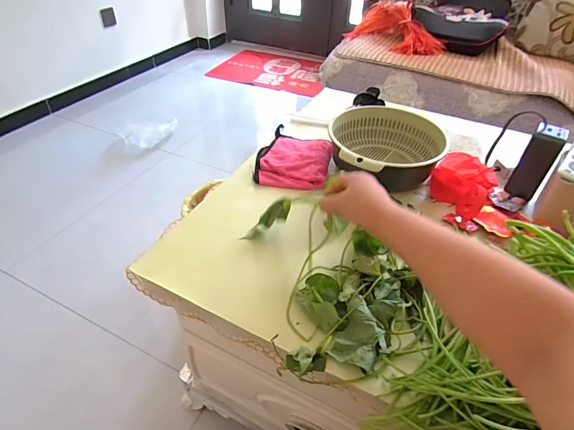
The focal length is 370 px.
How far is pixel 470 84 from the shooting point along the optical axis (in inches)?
50.83

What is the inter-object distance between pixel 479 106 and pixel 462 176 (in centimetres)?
80.0

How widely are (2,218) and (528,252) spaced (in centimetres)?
216.8

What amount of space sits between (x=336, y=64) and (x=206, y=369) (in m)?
1.237

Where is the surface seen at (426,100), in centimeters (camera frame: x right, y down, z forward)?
(50.8, -41.6, 135.6)

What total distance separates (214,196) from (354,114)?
336mm

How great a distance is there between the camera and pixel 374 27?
1.654 metres

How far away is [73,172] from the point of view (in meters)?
2.178

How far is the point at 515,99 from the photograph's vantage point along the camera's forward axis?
4.068 feet

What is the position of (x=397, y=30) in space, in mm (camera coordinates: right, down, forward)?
(476, -793, 1605)

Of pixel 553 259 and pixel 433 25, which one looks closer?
pixel 553 259

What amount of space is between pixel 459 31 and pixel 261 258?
149.1 centimetres

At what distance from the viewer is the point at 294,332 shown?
1.544 ft

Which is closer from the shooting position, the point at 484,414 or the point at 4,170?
the point at 484,414

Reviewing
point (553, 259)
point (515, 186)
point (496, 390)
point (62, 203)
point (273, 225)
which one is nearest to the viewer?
point (496, 390)

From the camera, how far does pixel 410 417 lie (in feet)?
1.290

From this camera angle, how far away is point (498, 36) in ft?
4.926

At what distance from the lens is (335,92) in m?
1.032

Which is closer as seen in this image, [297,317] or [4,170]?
[297,317]

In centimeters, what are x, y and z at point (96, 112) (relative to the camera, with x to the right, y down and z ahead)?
(-115.7, -62.4, 224.1)

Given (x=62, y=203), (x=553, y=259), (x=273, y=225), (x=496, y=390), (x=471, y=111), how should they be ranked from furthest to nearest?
(x=62, y=203) > (x=471, y=111) > (x=273, y=225) > (x=553, y=259) > (x=496, y=390)

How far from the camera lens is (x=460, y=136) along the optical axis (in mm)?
897

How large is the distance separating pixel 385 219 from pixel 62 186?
216.7cm
